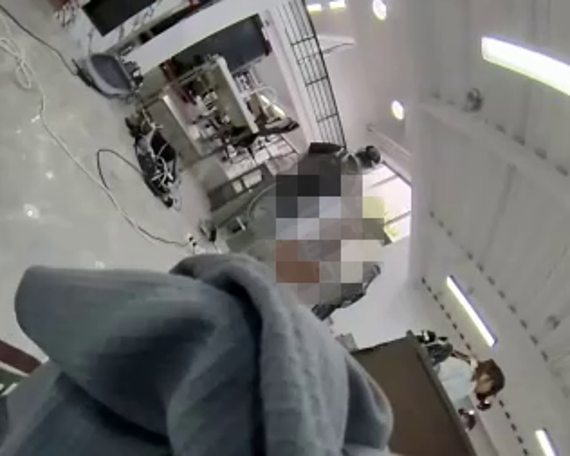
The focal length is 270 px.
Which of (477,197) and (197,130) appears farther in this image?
(477,197)

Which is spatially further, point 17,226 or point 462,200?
point 462,200

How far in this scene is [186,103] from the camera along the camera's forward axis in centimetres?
266.4

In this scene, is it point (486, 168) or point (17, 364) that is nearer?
point (17, 364)

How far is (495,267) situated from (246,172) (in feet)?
10.64

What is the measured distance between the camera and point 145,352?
3.46 inches

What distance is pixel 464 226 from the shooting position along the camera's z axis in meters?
3.51

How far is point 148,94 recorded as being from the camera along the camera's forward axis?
87.28 inches

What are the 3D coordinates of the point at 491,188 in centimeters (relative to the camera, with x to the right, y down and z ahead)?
(224.4, -56.4, 275.5)

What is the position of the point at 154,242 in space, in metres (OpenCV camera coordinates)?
(-0.621, 0.045, 1.238)

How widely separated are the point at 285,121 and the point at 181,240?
2.74 meters

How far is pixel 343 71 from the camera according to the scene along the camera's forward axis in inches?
305.22

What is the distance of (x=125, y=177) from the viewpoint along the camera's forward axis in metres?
1.30

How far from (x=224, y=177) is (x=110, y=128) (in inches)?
67.92

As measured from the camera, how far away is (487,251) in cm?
315.8

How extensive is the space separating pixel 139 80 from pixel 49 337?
230.7 cm

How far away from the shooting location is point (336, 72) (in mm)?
7792

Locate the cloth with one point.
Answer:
(249, 417)
